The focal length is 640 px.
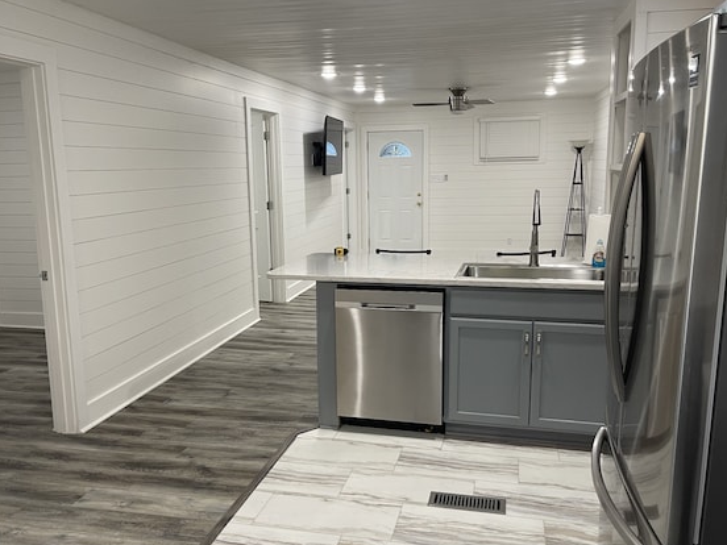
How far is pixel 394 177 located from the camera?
9.79 metres

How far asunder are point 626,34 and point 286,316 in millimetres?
3953

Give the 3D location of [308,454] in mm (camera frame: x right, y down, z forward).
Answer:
(-289, 964, 3339)

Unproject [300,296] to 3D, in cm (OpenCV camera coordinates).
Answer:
(-74, 29, 744)

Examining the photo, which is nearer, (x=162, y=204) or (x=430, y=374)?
(x=430, y=374)

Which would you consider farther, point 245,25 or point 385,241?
point 385,241

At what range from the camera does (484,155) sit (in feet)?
30.6

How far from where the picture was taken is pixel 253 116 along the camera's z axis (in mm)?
6596

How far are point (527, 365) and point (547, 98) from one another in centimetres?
642

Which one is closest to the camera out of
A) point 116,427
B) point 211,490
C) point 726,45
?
point 726,45

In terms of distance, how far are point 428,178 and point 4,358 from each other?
6.32 metres

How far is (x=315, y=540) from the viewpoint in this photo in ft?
8.40

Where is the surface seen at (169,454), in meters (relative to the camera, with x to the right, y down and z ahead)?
(-1.04, 0.97, 3.36)

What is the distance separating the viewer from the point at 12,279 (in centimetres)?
611

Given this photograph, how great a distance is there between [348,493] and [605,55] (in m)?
4.33

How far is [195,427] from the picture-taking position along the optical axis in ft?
12.2

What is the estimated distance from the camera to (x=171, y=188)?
183 inches

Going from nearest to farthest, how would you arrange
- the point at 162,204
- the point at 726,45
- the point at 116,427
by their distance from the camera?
the point at 726,45 < the point at 116,427 < the point at 162,204

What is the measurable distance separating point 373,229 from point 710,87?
8836 mm

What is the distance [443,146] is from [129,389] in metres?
6.54

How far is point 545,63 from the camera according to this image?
5.81 metres

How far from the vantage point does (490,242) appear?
9.54 meters
